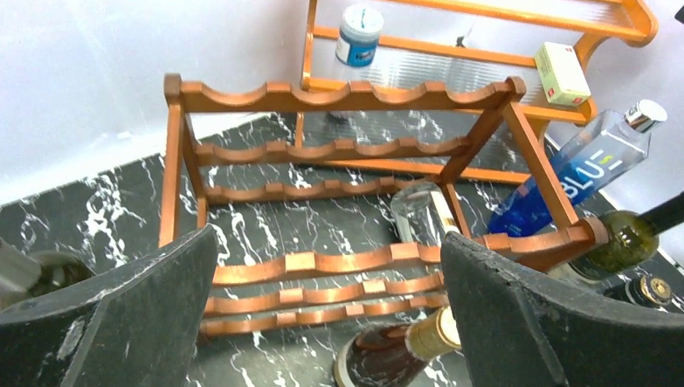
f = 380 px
Operator: Would you say point x=72, y=203 sits under 300 millimeters away from the camera? Answer yes or no.
Robot: no
Operator: Camera distance of point x=39, y=366? Tell me briefly.
Robot: Maybe 60 millimeters.
Operator: quick check: point x=87, y=198 or point x=677, y=208 closer to cam? Answer in a sentence.
Robot: That's point x=677, y=208.
Operator: Which is the far one, point x=146, y=59 or point x=148, y=272? Answer in a sentence.
Robot: I think point x=146, y=59.
Operator: How far would I have to move to get from point x=87, y=198 to point x=288, y=265 in a straight line? Tell me briefly.
Robot: 449 millimeters or so.
Operator: distance camera point x=288, y=265
Tell me briefly.
Robot: About 317 millimeters.
Operator: Distance from point x=146, y=59 to point x=148, y=272? Tell me briefly.
Robot: About 548 millimeters, straight-line.
Operator: What is the direct line distance between point x=677, y=208 and point x=39, y=366? Answer in a sentence.
Robot: It comes to 556 millimeters.
